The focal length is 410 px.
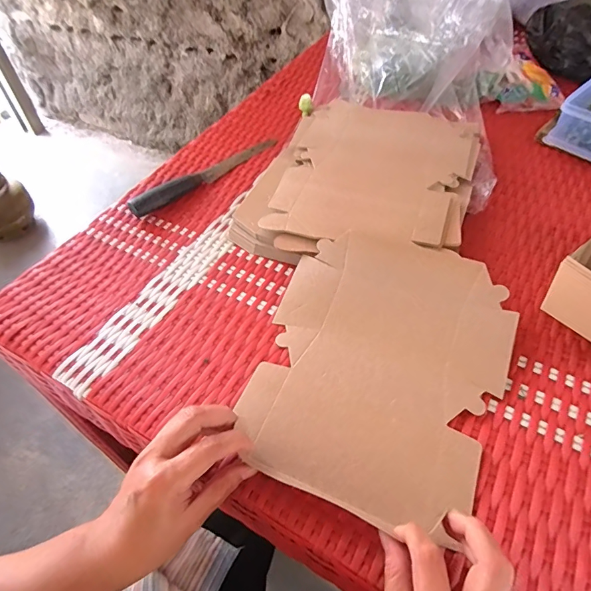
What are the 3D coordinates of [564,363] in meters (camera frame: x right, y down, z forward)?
(0.245, 0.063, 0.385)

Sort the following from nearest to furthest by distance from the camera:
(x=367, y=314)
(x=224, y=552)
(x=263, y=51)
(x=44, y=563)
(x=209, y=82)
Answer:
(x=44, y=563) → (x=367, y=314) → (x=224, y=552) → (x=263, y=51) → (x=209, y=82)

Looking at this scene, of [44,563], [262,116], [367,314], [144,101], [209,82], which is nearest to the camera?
[44,563]

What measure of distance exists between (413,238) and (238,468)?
29.4 cm

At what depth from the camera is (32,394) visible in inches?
46.97

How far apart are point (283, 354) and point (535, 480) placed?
0.226 m

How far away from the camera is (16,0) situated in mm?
1764

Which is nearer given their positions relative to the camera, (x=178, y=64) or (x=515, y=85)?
(x=515, y=85)

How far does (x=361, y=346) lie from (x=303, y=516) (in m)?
0.159

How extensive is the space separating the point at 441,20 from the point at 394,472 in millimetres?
665

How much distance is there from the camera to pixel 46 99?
207.1cm

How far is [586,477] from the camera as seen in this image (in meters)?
0.321

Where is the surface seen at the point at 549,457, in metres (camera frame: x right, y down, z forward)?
(0.200, 0.128, 0.331)

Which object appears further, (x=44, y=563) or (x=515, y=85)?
(x=515, y=85)

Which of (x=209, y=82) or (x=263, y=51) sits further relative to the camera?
(x=209, y=82)

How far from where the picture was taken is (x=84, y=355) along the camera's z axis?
391mm

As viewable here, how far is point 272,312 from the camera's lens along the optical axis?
429 millimetres

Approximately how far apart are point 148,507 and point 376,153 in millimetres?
488

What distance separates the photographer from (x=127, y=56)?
165.2 cm

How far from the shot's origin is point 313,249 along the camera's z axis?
0.448m

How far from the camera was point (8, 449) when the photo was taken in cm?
104.9

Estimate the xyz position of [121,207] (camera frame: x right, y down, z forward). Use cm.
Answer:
(-23.2, -11.7, 53.3)

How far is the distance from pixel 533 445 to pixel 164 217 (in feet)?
1.528
